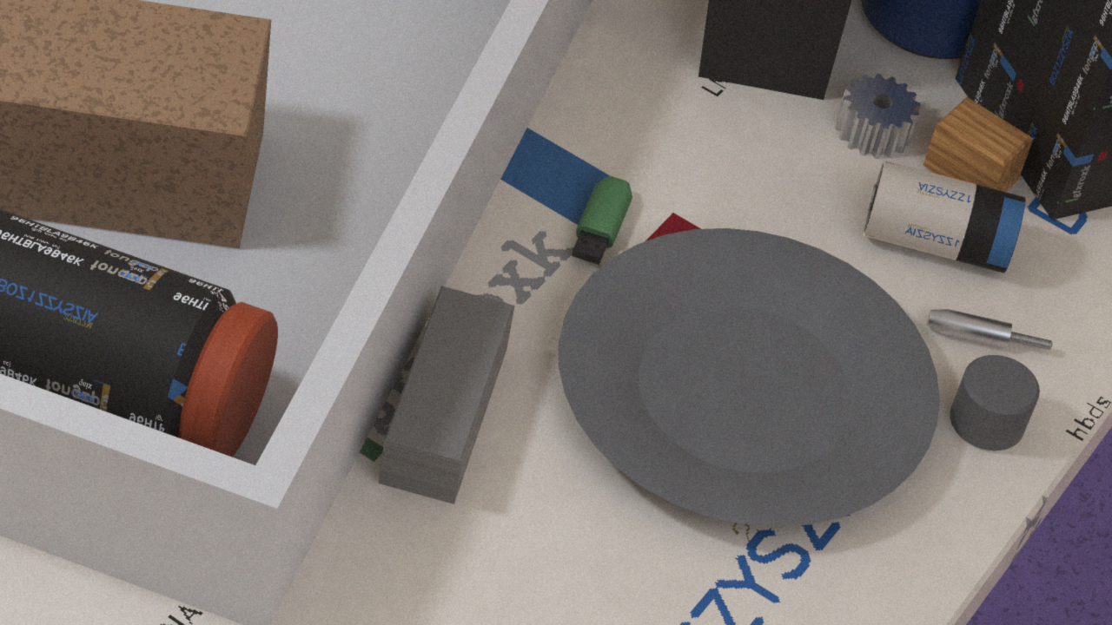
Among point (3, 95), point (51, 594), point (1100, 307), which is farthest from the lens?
point (1100, 307)

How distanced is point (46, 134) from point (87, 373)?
12.0cm

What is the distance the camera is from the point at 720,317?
3.686ft

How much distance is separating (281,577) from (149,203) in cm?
18.5

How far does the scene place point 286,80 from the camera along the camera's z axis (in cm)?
118.2

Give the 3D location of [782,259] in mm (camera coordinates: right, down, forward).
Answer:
(93, -22, 1138)

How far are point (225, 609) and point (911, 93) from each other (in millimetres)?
398

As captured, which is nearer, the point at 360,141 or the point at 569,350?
the point at 569,350

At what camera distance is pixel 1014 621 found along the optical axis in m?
2.000

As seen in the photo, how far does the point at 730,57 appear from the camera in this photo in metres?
1.210

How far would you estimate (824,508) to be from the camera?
1.053 meters

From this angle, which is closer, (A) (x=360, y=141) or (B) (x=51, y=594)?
(B) (x=51, y=594)

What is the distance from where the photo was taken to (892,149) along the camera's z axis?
3.933ft

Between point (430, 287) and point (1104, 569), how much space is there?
1074mm

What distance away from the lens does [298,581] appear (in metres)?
1.017

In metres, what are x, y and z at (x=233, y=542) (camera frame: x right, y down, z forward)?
(-0.113, 0.080, 0.967)

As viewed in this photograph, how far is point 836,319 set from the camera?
1.124 m
